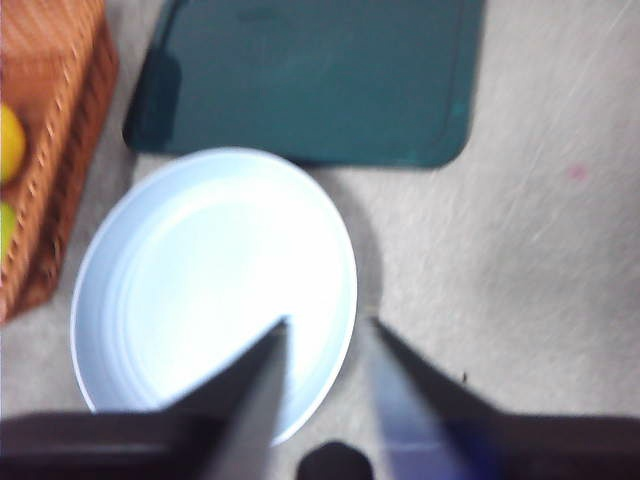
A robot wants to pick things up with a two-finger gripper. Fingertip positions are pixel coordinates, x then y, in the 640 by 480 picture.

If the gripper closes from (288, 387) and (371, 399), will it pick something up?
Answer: No

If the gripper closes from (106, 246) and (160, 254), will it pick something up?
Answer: Yes

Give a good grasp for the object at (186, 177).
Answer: [[311, 263], [390, 274]]

